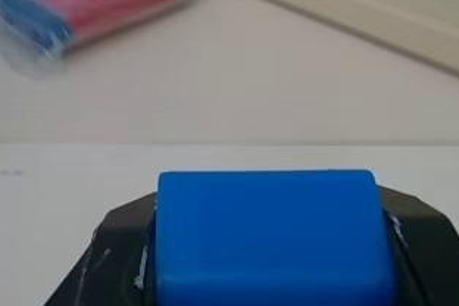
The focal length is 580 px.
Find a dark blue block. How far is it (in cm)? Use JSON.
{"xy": [269, 277], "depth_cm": 6.7}
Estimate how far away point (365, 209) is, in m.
0.07
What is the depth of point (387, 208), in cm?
7.5
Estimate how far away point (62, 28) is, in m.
0.32
